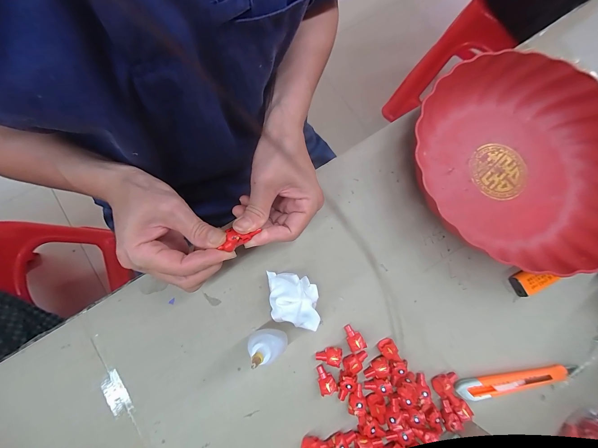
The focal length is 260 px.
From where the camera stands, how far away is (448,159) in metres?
0.314

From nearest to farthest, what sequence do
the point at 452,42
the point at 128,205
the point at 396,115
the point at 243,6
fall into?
the point at 243,6 < the point at 128,205 < the point at 452,42 < the point at 396,115

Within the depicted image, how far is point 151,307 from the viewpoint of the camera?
0.260 m

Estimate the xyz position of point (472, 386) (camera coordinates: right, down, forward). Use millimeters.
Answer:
(171, 160, 255)

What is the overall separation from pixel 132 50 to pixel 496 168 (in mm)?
377

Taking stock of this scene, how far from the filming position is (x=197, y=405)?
24.5 centimetres

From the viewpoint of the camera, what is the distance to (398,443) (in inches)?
9.49

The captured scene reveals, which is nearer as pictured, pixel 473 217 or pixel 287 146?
pixel 287 146

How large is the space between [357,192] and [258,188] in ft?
0.445

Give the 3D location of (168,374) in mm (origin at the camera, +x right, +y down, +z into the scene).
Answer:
(-126, 145, 249)

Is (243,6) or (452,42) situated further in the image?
(452,42)

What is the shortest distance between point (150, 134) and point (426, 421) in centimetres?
35.4

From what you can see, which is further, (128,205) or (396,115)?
(396,115)

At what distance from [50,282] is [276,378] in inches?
41.54

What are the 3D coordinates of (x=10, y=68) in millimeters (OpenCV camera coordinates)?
(-155, -84, 138)

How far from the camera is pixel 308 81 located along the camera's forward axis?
260 mm

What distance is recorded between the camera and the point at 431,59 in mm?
897

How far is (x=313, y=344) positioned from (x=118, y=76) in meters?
0.271

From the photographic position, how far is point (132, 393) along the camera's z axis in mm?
243

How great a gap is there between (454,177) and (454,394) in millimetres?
233

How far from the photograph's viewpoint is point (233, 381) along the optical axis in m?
0.251

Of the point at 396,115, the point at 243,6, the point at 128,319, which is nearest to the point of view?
the point at 243,6

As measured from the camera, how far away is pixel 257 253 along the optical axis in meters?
0.276
